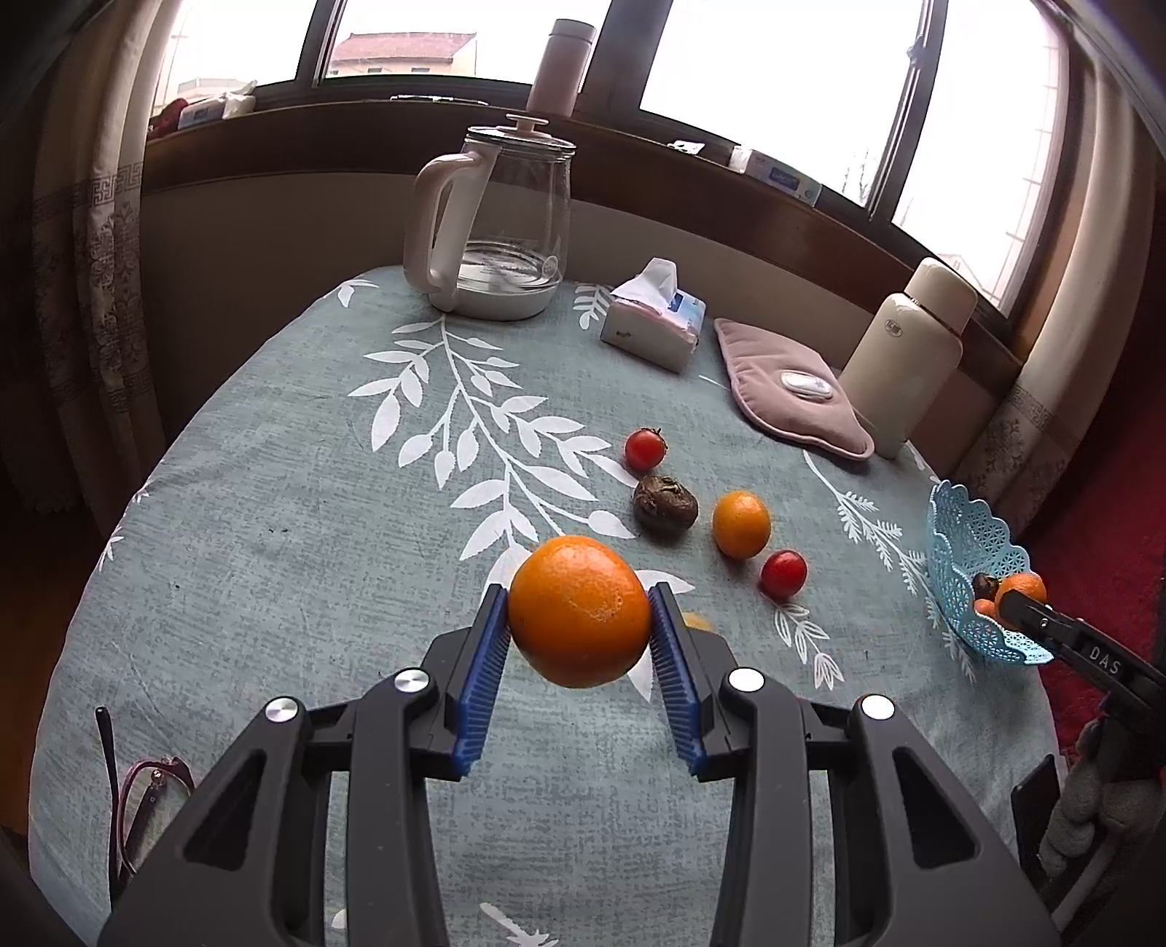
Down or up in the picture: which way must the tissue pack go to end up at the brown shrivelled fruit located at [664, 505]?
Down.
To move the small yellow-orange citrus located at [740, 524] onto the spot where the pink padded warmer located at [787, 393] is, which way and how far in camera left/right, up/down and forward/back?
11.7 centimetres to the right, 11.6 centimetres up and 16.2 centimetres forward.
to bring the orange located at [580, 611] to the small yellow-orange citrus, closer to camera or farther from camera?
Farther.
